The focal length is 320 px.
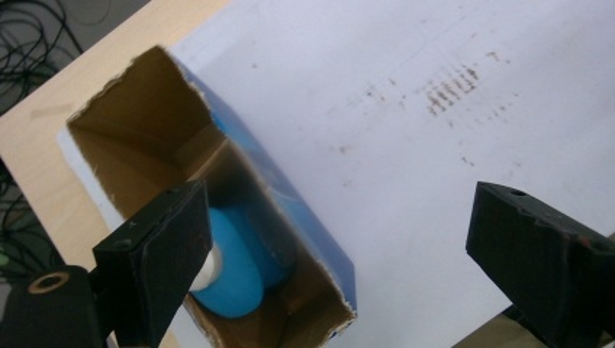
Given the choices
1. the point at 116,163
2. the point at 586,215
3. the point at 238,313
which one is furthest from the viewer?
the point at 586,215

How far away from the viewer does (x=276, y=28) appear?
40.5 cm

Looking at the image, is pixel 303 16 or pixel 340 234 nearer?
pixel 340 234

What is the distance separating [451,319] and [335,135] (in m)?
0.253

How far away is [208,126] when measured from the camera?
1.300ft

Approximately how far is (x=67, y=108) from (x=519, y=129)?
0.588 m

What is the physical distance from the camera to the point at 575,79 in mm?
365

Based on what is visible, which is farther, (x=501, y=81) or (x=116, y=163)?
(x=501, y=81)

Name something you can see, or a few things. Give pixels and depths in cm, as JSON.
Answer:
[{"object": "carton", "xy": [182, 137], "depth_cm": 37.9}, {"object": "bottle", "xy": [235, 273], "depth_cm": 21.2}]

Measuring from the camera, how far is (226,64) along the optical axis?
0.407m

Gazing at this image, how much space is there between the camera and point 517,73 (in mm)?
372

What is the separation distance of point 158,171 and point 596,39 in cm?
51.8

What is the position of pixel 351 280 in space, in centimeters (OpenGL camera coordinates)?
(4.2, -10.2, -30.1)

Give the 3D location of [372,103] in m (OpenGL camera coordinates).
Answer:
(0.078, 0.087, -0.385)

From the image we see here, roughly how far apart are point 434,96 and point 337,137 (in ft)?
0.416

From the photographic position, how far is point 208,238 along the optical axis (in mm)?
98

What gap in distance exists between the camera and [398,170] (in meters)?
0.376

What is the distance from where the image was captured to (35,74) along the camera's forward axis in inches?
46.87
